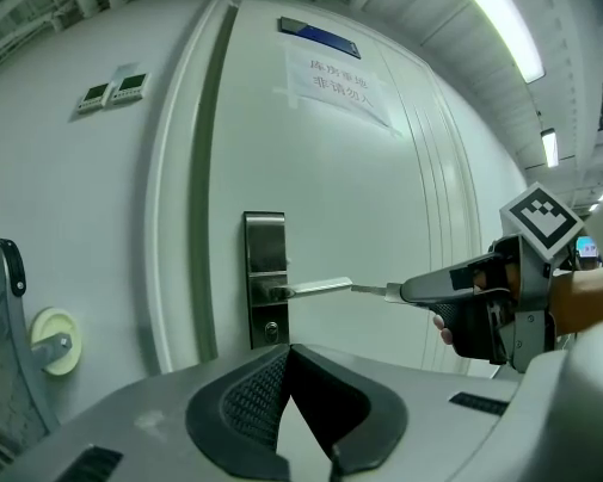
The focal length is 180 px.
how far between pixel [382, 254] and pixel [435, 329]
(in millimeters) No need to be exact. Reply in plain English.
354 millimetres or so.

If you measured from the camera, would pixel [435, 329] or pixel [158, 338] be closer? Reply in plain English.
Pretty sure it's pixel [158, 338].

how far pixel [432, 249] from pixel [237, 326]
(in millimeters) No need to be exact. Reply in plain English.
About 547 millimetres.

